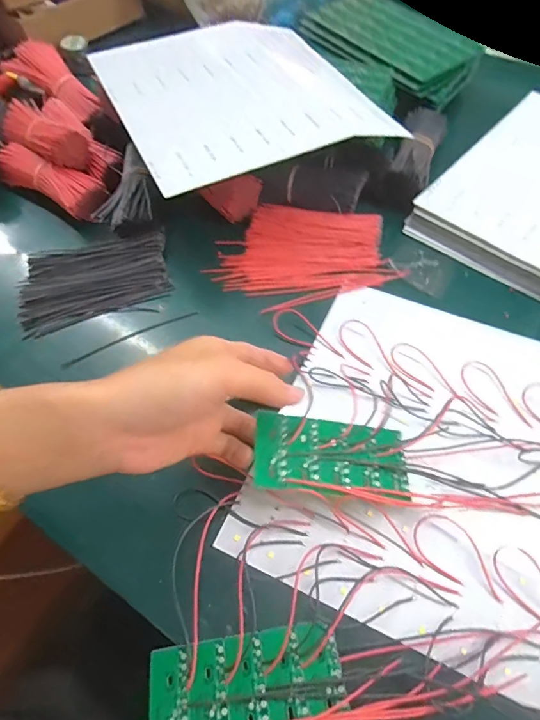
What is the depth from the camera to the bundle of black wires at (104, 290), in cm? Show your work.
Edges: (19, 300), (166, 267)
True span across the view ~ 13.1 cm
Span in pixels = sqrt((166 - 19)**2 + (300 - 267)**2) = 151 px
Focal length ~ 450 px
Distance from the camera = focal length * true span / span in pixels = 450 * 13.1 / 151 = 39.0 cm
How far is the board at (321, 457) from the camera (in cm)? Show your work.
Edges: (253, 449), (405, 465)
True span across the view ~ 9.3 cm
Span in pixels = sqrt((405 - 253)**2 + (465 - 449)**2) = 153 px
Distance from the camera = focal length * true span / span in pixels = 450 * 9.3 / 153 = 27.4 cm
